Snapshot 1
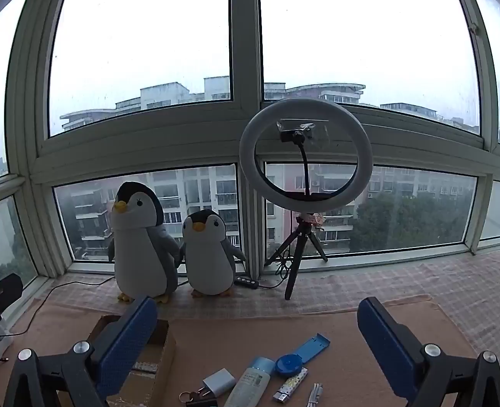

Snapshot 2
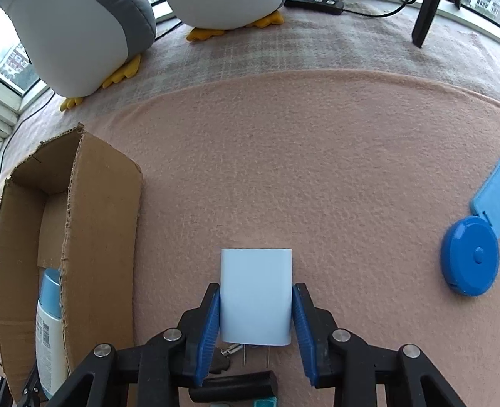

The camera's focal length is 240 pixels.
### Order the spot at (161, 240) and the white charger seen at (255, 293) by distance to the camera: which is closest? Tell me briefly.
That would be the white charger seen at (255, 293).

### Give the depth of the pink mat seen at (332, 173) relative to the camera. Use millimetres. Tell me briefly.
The depth is 140 millimeters.

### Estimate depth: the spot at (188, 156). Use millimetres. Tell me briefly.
Approximately 167 millimeters.

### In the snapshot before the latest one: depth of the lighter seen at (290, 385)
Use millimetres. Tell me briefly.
The camera is 308 millimeters from the lighter seen at (290, 385).

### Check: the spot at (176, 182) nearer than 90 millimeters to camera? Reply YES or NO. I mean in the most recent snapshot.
NO

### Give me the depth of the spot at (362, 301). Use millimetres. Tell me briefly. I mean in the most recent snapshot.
Depth: 115 millimeters.

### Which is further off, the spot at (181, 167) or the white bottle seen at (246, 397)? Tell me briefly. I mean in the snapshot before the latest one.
The spot at (181, 167) is farther.

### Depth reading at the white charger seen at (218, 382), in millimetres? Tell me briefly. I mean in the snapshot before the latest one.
Its depth is about 312 millimeters.

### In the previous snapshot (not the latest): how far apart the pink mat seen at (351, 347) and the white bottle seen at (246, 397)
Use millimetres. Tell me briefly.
I'd say 238 millimeters.

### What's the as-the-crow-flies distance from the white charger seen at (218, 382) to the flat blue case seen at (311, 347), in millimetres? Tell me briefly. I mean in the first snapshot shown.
That's roughly 194 millimeters.

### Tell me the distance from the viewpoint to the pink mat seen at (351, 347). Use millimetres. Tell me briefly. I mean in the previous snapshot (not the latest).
About 383 millimeters.

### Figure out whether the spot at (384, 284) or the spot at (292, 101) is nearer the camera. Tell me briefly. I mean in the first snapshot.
Should be the spot at (292, 101).

